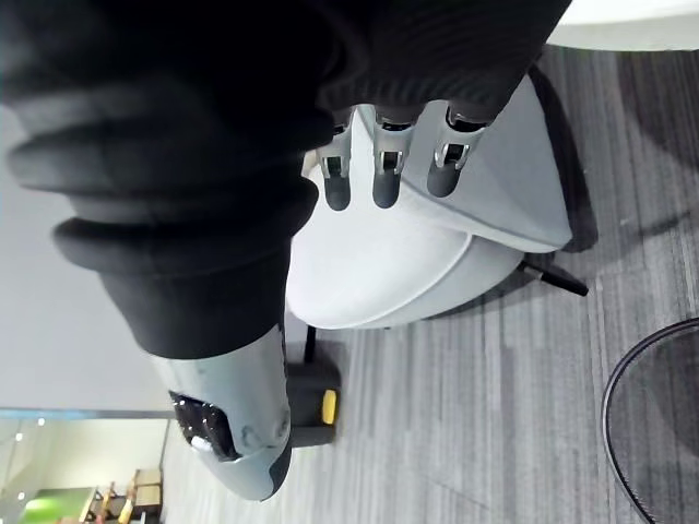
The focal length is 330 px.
> Can you tell how far the point at (310,305) is from the camera? Answer in centimetres. Number only.
75
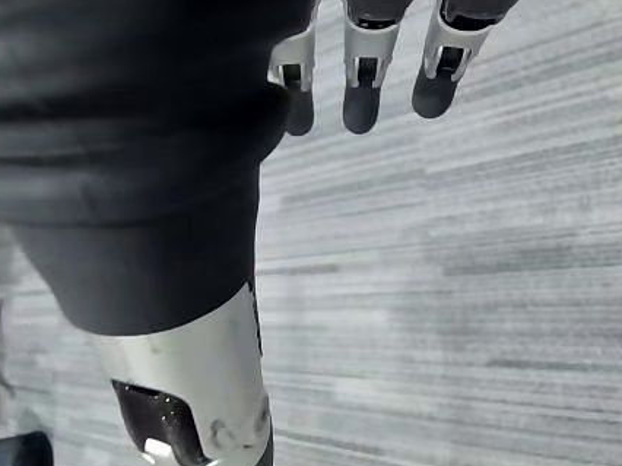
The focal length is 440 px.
> Can you tell how far the point at (427,367) is from the camera? Answer in centimetres. Number only.
61
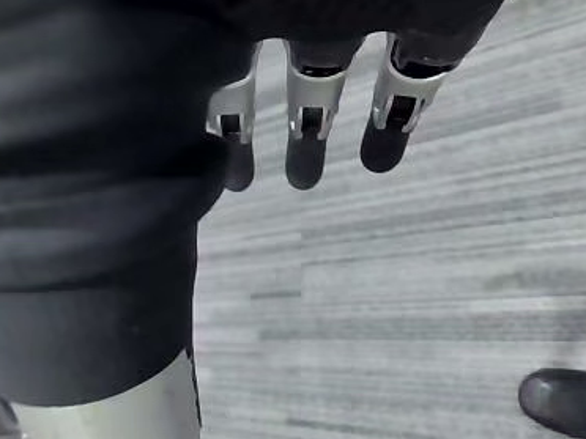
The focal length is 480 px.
> Can you tell how far the point at (306,376) is from the camera? Answer in centimetres. Number only.
66
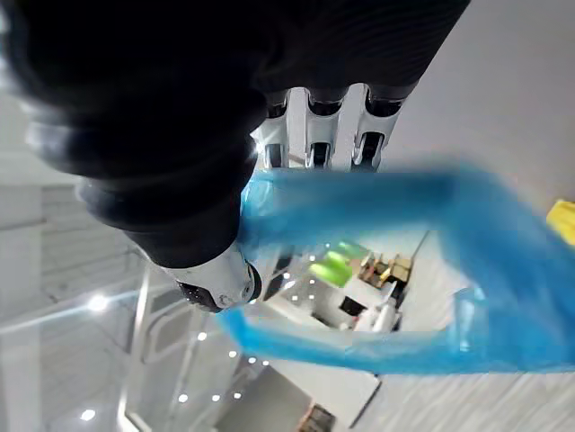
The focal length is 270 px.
> Can you tell how far the point at (265,256) is from the camera? Answer in centimetres. Number only.
9
